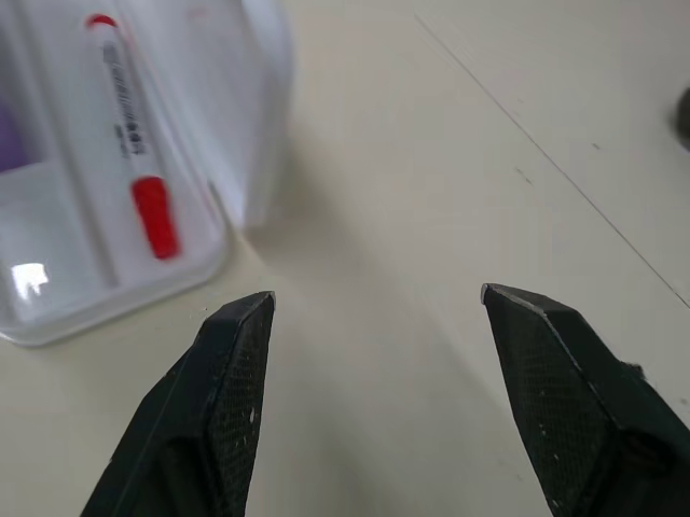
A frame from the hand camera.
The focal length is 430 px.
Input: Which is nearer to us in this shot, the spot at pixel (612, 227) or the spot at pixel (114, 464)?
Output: the spot at pixel (114, 464)
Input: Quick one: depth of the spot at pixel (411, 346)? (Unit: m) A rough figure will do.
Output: 0.16 m
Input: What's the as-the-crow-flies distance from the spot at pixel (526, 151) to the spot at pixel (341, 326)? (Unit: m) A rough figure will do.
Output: 0.14 m
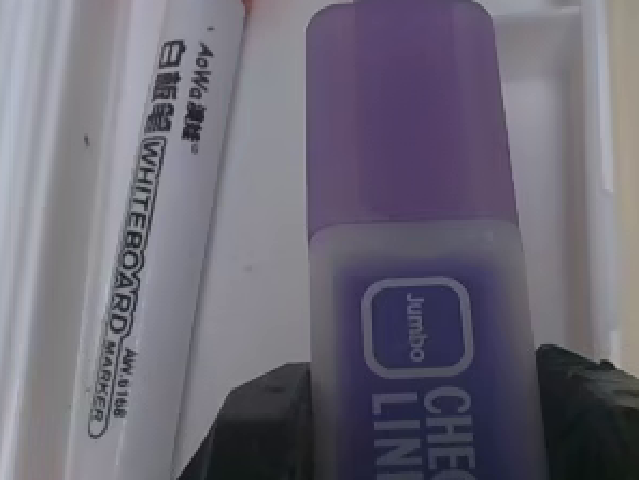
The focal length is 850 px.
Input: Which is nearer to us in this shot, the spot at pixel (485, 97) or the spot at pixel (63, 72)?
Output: the spot at pixel (485, 97)
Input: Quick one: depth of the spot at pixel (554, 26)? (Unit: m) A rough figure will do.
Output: 0.13 m
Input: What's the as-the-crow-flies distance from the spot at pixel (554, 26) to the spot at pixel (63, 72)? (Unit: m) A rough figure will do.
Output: 0.08 m
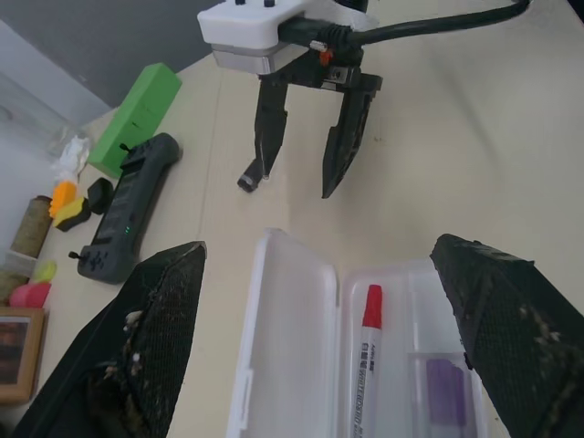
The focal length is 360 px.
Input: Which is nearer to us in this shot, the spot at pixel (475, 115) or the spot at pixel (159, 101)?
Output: the spot at pixel (475, 115)
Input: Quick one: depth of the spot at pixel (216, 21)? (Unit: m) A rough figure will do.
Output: 0.16 m
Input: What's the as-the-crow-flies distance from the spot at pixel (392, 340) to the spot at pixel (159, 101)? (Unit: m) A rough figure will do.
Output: 0.51 m
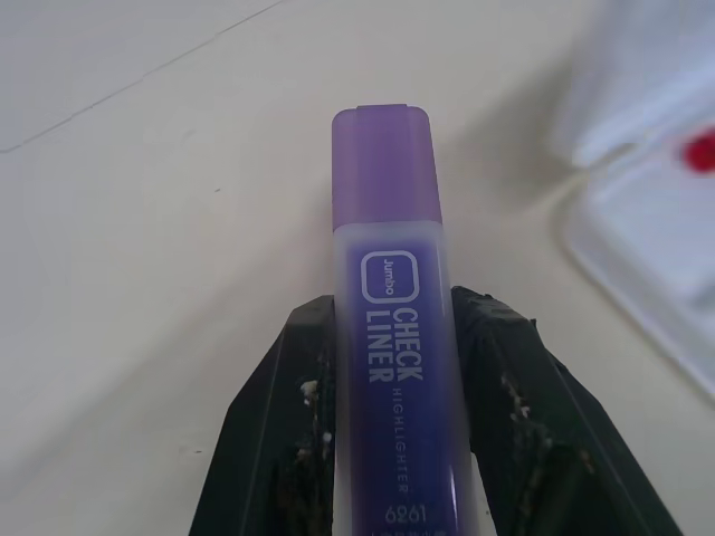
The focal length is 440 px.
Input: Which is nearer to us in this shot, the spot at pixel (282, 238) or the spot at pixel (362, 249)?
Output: the spot at pixel (362, 249)
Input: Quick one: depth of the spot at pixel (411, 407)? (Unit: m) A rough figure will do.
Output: 0.08 m
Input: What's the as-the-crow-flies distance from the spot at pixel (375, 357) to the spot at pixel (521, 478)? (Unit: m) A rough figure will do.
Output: 0.03 m
